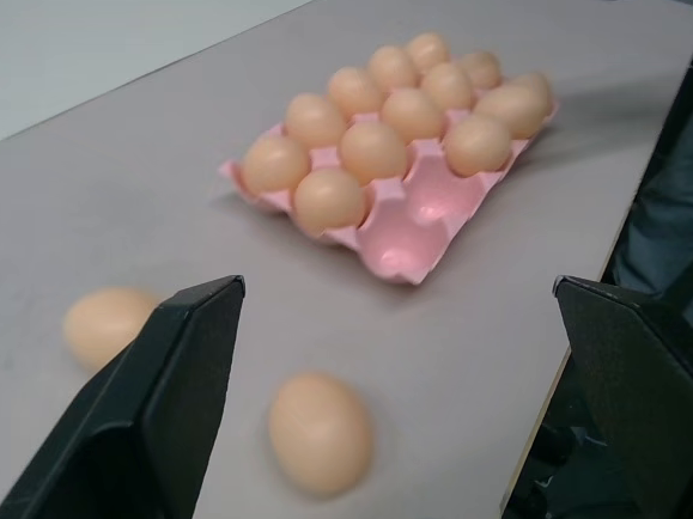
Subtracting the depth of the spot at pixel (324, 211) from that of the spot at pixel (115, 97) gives 0.108 m.
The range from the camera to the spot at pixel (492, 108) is 0.300 m.
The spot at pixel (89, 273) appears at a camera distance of 0.240 m.
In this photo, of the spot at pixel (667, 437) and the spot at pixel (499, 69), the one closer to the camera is the spot at pixel (667, 437).
